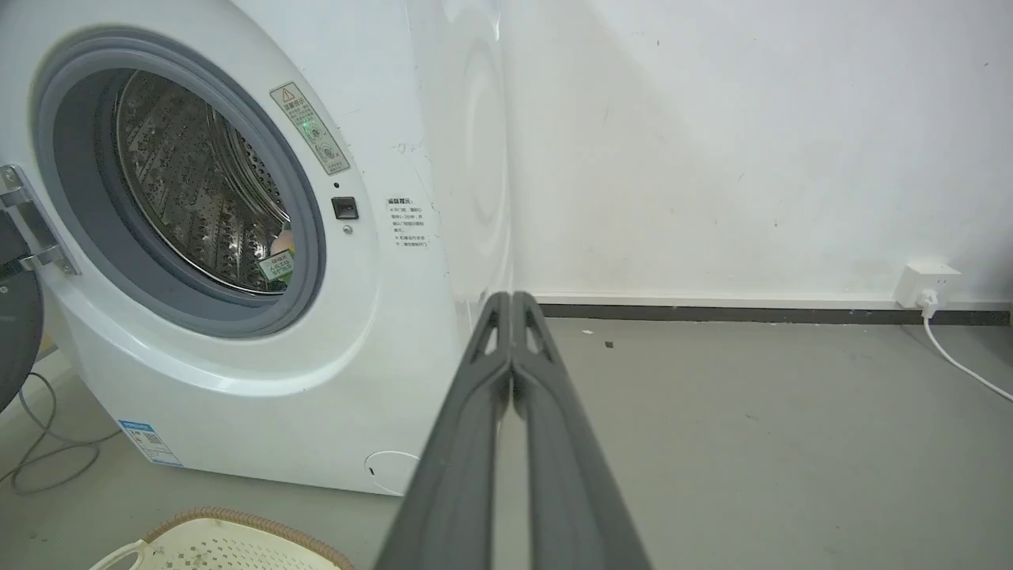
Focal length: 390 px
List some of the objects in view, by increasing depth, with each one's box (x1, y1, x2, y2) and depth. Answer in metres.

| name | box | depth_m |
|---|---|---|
| white laundry basket | [92, 507, 354, 570] | 0.466 |
| white washing machine | [0, 0, 512, 494] | 0.643 |
| white power plug | [893, 262, 1013, 402] | 0.793 |
| white power socket | [893, 261, 962, 309] | 0.797 |

